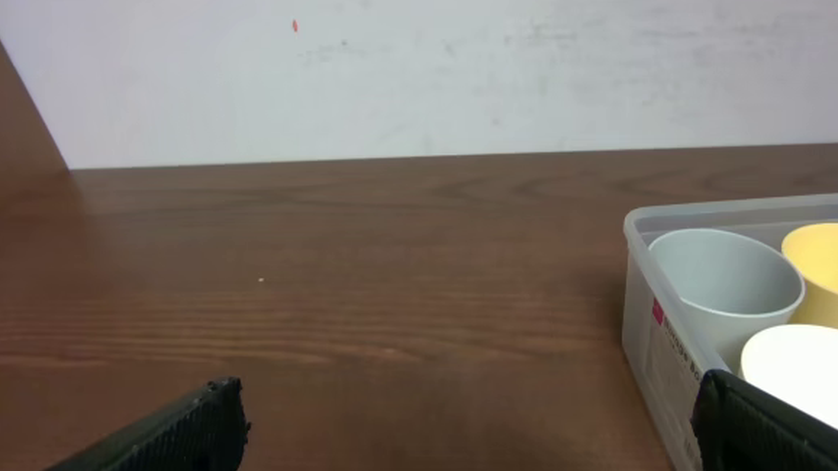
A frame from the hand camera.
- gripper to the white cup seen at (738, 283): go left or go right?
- Right.
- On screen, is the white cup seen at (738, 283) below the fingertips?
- No.
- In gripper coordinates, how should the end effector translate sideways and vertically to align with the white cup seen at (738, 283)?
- Right: 0.164 m, down: 0.076 m.
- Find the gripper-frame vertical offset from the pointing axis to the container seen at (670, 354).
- Down: 0.077 m.
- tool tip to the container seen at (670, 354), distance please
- About 0.162 m.
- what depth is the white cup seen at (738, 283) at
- About 0.275 m.
